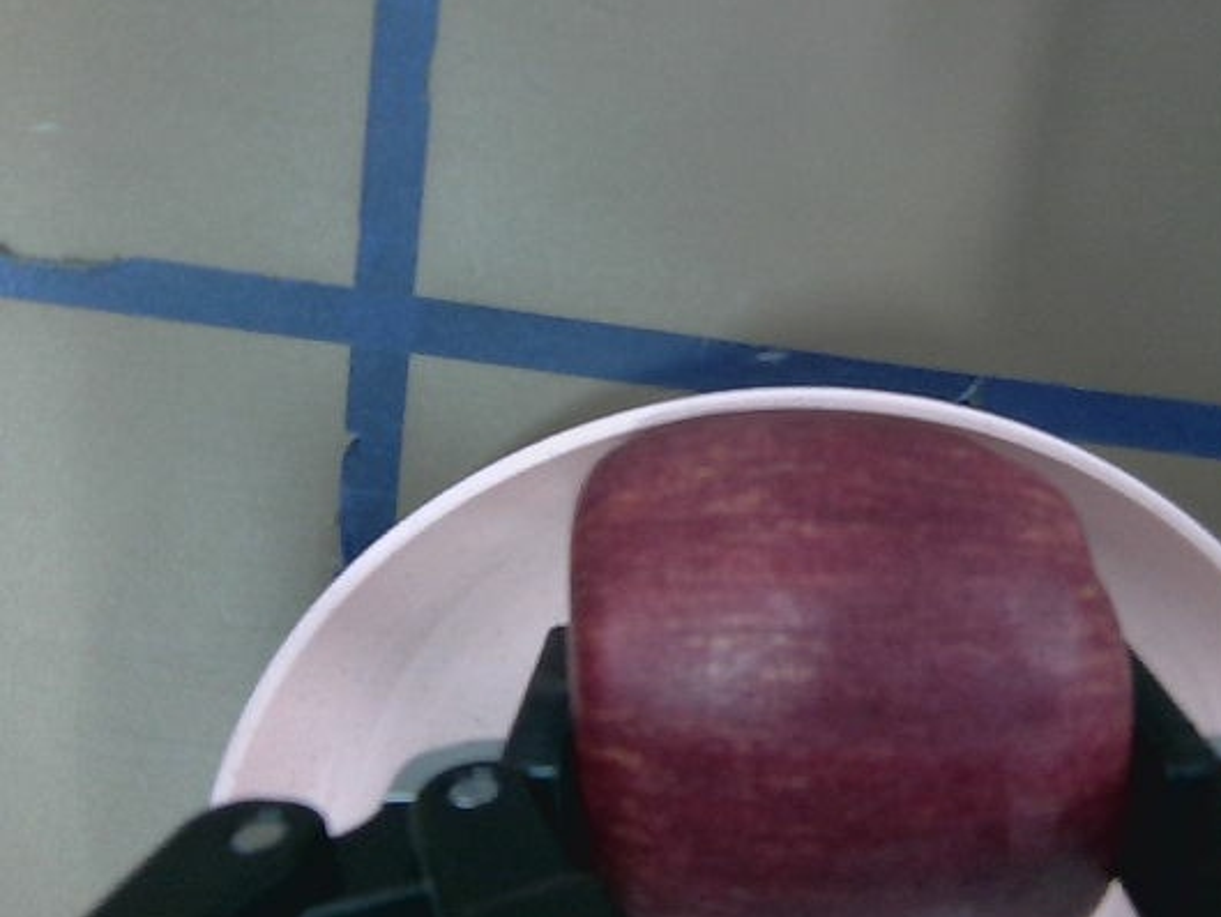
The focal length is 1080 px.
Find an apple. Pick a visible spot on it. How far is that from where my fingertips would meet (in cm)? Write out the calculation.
Where the fingertips would meet: pixel (833, 681), depth: about 15.9 cm
Apple: pixel (853, 667), depth: about 12.3 cm
Ahead = object depth - fingertip depth = 12.3 - 15.9 = -3.6 cm
Right of the fingertips: about 0.0 cm
Down from the fingertips: about -1.0 cm
Straight-line distance = sqrt(ahead^2 + right^2 + down^2) = sqrt((-3.6)^2 + 0.0^2 + (-1.0)^2) = 3.7 cm
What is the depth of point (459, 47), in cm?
17.0
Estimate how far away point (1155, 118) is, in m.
0.177
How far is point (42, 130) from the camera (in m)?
0.171
